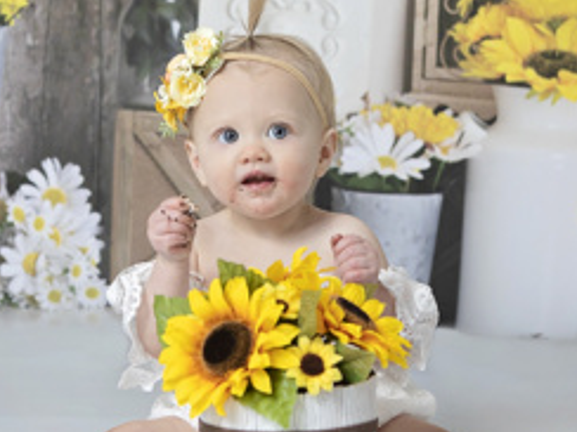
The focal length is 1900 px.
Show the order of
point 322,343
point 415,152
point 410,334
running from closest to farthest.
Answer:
1. point 322,343
2. point 410,334
3. point 415,152

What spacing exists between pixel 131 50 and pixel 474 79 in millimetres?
672

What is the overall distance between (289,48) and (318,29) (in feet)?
3.87

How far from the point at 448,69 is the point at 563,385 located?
76 cm

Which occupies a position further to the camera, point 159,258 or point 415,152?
point 415,152

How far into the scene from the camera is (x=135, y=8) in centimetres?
370

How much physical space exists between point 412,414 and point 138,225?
4.42 ft

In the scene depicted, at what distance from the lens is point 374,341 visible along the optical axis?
2136mm

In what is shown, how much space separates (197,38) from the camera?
231 centimetres

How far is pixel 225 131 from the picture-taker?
2302 millimetres

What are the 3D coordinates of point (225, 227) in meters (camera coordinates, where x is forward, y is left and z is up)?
(2.45, 0.08, -0.02)

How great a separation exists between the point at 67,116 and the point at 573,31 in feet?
3.42

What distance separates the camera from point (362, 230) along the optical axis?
2410mm

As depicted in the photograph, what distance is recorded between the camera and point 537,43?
353 cm

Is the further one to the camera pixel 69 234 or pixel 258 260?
pixel 69 234

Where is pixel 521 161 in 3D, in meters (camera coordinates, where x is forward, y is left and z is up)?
(3.52, -0.43, 0.10)

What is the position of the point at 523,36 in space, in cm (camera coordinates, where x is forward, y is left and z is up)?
(353, -44, 33)

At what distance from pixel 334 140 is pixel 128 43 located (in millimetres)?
1396

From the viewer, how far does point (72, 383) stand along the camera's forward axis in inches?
123

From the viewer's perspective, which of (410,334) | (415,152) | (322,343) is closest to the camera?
(322,343)

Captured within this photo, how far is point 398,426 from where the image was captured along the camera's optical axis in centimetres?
239

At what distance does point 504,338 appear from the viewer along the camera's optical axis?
141 inches

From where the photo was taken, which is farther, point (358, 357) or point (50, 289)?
point (50, 289)
